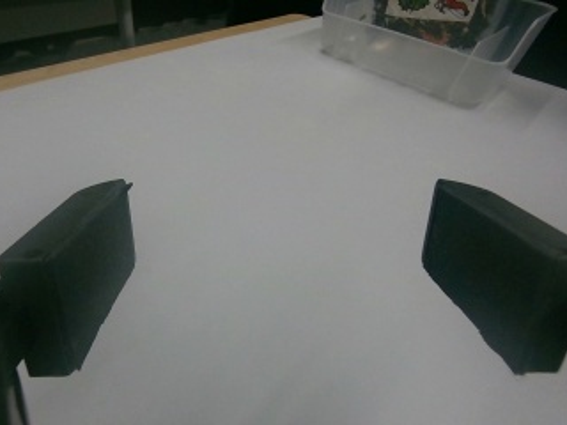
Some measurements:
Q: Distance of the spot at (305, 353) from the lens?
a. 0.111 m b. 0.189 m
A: b.
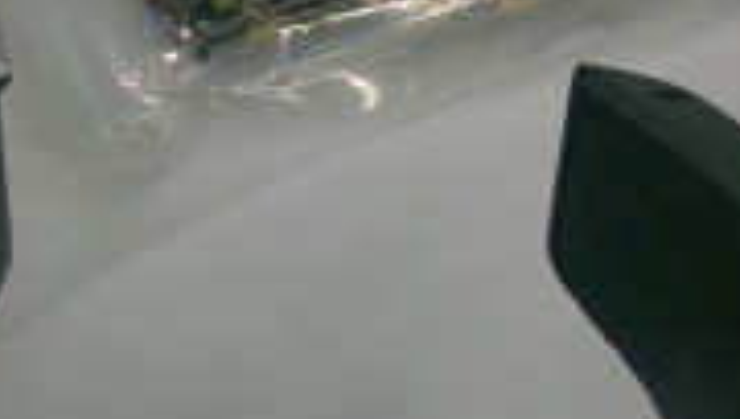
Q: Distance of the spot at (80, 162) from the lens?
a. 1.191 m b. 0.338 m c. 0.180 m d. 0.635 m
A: c.
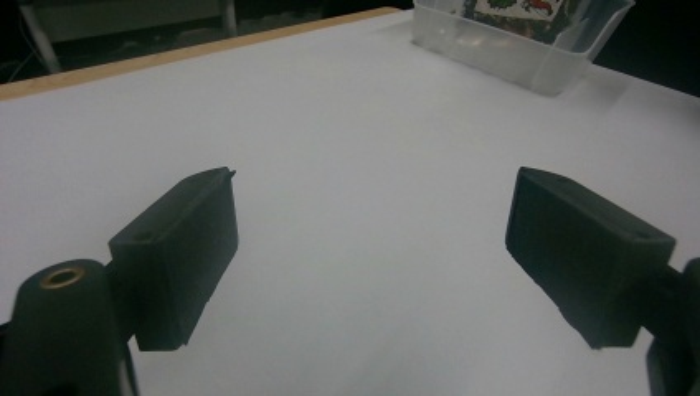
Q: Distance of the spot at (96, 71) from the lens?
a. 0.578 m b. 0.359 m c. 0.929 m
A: b.
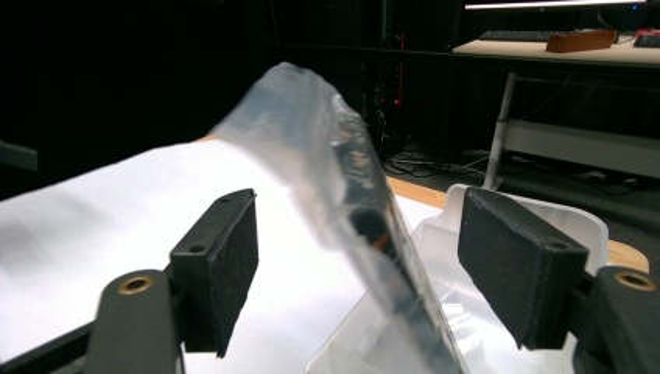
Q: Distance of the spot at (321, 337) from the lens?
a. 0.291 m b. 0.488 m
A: a.
